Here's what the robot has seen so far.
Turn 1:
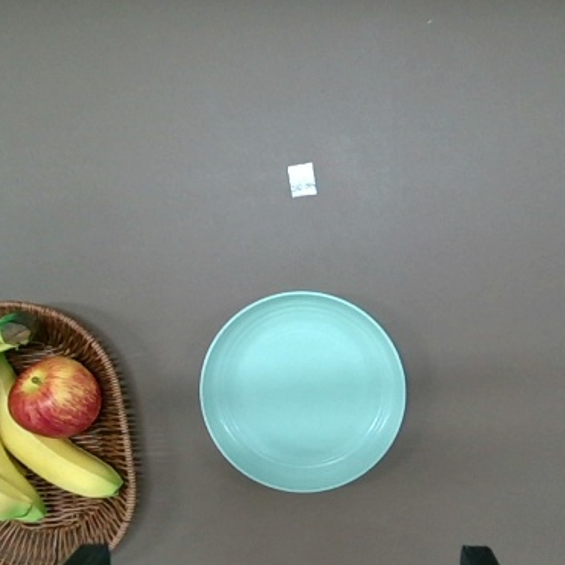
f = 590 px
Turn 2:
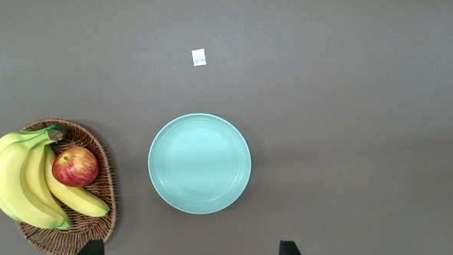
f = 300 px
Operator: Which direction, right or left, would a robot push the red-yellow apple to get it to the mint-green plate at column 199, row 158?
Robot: right
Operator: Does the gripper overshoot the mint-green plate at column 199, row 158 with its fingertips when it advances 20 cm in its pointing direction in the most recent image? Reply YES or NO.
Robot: NO
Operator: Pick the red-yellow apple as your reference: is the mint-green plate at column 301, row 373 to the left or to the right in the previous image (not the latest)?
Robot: right
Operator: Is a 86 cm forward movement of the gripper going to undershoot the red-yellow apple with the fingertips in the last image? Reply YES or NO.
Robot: NO
